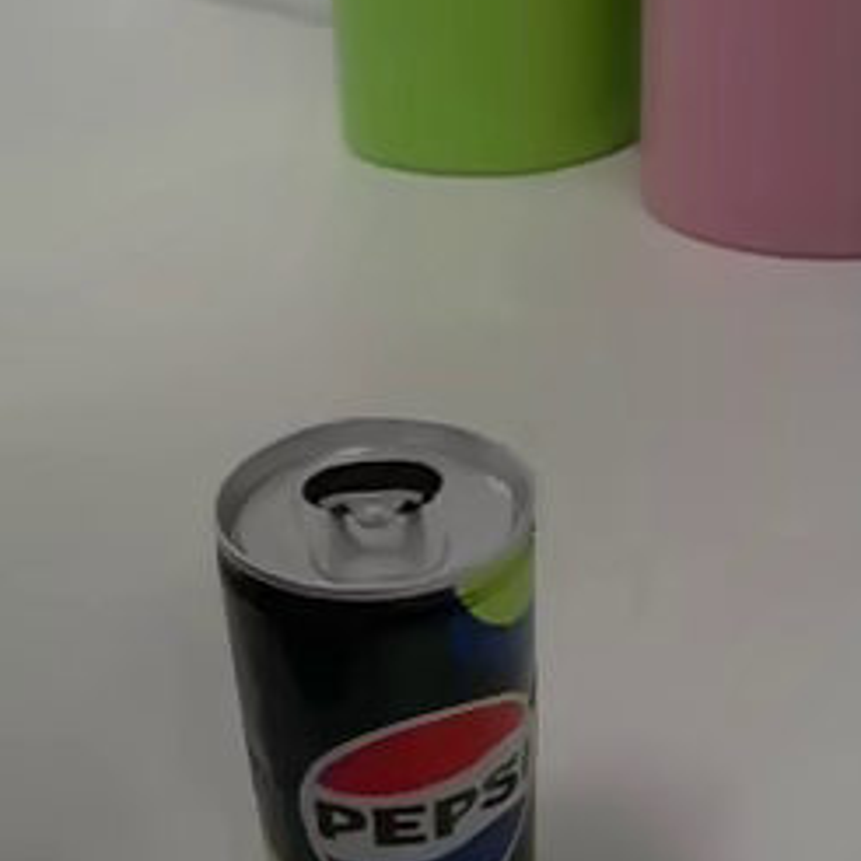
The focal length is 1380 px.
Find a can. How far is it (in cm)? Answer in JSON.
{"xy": [386, 715], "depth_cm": 21.7}
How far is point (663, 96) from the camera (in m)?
0.560
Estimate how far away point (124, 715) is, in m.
0.335
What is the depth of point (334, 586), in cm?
20.6
